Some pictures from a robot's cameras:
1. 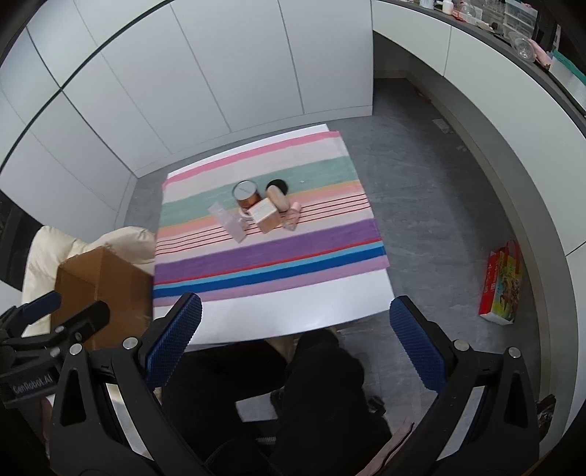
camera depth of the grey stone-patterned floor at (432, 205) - 93.5 cm
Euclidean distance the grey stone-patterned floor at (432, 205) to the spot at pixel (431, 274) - 34.0 cm
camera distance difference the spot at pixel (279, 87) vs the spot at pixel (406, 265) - 21.8 cm
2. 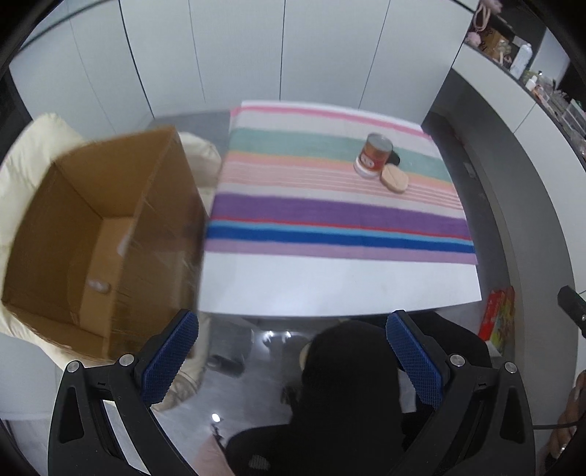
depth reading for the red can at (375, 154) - 37.7 cm
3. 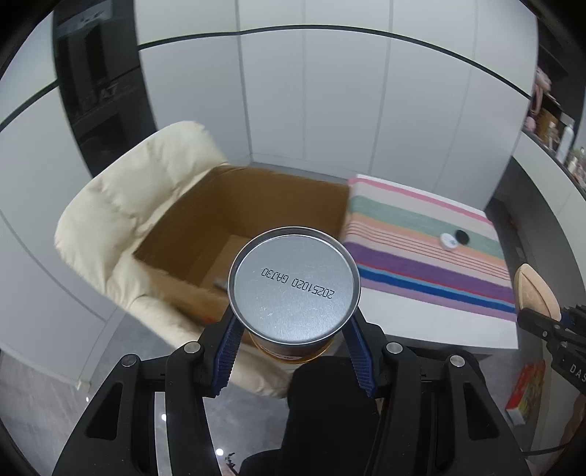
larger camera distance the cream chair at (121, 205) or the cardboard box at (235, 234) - the cardboard box
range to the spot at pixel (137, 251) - 29.8 cm
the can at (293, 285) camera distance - 9.2 cm
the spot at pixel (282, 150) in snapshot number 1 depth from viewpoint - 60.9 cm
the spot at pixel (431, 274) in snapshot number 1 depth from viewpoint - 80.8 cm
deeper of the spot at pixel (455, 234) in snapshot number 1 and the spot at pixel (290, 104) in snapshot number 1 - the spot at pixel (290, 104) in snapshot number 1
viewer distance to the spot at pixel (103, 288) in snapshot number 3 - 32.7 cm
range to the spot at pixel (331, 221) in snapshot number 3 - 47.4 cm
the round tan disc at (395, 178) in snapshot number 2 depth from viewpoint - 41.9 cm
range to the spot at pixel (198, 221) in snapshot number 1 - 55.3 cm
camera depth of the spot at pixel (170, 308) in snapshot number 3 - 37.7 cm
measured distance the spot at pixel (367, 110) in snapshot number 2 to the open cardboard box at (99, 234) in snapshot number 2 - 141.4 cm
